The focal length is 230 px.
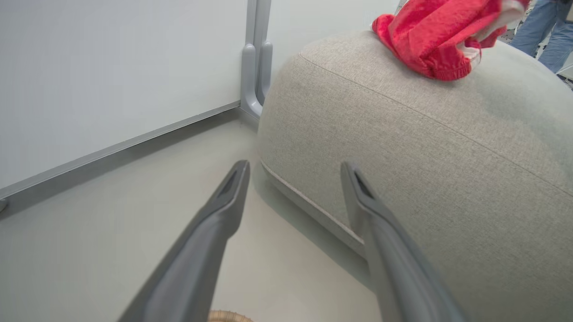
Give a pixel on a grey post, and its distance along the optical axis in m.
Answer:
(256, 56), 0.619 m

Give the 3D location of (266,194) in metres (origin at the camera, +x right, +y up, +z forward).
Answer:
(-0.045, -0.079, 0.537)

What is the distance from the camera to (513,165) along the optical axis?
228 millimetres

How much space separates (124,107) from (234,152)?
0.264m

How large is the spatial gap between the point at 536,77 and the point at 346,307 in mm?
519

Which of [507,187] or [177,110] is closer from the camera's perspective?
[507,187]

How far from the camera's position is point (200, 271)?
0.203 ft

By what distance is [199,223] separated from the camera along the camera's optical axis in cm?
7.2

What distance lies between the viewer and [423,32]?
26.9 cm

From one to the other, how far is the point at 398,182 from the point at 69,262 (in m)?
0.522

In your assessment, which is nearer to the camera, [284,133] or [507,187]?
[507,187]

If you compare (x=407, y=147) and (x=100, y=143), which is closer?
(x=407, y=147)

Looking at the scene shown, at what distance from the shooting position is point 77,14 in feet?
0.993

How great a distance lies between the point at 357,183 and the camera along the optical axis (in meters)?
0.091

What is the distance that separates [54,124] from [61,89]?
0.063m

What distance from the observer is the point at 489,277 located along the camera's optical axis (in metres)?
0.259

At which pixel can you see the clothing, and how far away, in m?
[436,33], 0.258 m

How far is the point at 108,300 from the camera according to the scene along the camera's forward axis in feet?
1.107

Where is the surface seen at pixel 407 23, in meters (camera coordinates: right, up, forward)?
(0.163, 0.185, 0.294)
